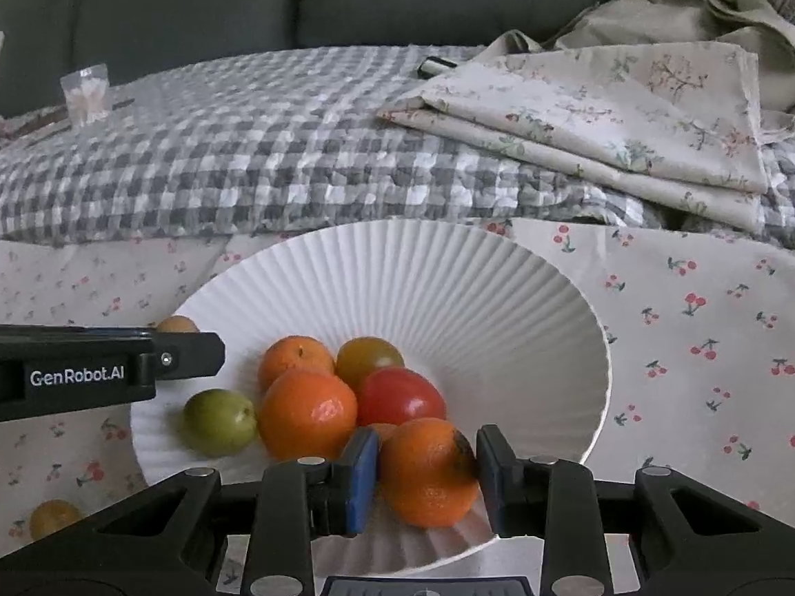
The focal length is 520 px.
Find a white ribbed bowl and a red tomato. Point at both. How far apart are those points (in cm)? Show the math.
White ribbed bowl: at (479, 315), depth ≈ 26.4 cm
Red tomato: at (394, 396), depth ≈ 20.7 cm
Offset across the image ≈ 5.2 cm
Depth offset = 26.4 - 20.7 = 5.7 cm
Straight-line distance = sqrt(offset across the image^2 + depth offset^2) = sqrt(5.2^2 + 5.7^2) = 7.7 cm
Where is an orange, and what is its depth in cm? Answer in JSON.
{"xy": [307, 415], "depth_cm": 18.9}
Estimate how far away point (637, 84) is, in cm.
42.5
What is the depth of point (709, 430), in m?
0.208
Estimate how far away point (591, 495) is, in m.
0.081
